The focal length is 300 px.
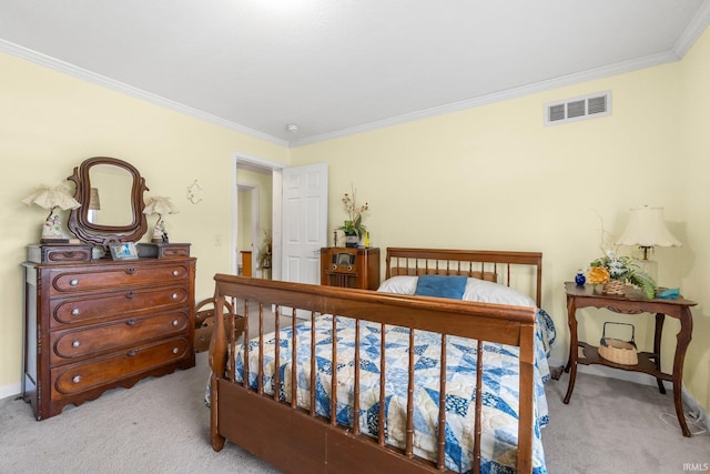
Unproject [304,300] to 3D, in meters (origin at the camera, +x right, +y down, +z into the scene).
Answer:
(-0.23, 0.29, 1.39)

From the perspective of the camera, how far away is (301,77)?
2.68 meters

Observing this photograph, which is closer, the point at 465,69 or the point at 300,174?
the point at 465,69

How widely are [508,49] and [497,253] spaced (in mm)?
1721

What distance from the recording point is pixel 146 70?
2.57 m

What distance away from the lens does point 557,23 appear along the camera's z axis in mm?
2008

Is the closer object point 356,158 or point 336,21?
point 336,21

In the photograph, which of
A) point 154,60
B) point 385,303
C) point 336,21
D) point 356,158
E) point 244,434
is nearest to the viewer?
point 385,303

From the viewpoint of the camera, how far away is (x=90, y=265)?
2219mm

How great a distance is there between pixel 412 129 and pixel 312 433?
3.19 meters

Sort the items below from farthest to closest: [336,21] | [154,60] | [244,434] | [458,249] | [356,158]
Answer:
[356,158] → [458,249] → [154,60] → [336,21] → [244,434]

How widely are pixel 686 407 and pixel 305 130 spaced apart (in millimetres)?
4405

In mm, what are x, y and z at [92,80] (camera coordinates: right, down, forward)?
(-2274, -1356, 2637)

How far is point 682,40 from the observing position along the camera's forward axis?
2.16 m

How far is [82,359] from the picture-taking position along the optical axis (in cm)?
219

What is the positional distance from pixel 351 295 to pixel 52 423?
2305 mm

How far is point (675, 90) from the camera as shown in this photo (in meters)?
2.35

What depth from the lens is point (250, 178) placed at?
5.84 meters

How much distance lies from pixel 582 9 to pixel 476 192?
1600 mm

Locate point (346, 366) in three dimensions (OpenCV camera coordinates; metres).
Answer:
(-0.04, 0.61, 1.43)

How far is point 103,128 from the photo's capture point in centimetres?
273

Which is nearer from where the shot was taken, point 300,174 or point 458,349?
point 458,349

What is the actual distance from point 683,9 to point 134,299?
4.31 metres
